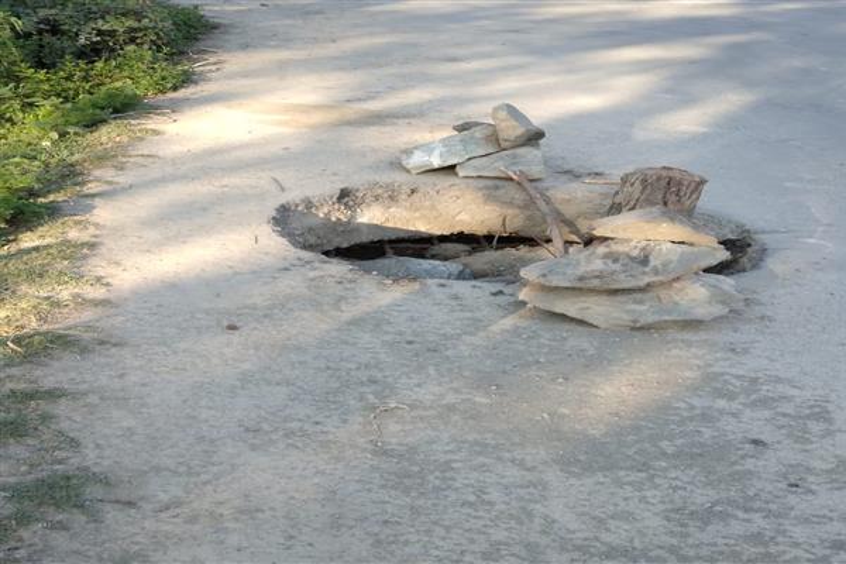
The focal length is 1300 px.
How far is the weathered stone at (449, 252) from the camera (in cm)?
706.2
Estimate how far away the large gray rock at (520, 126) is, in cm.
732.4
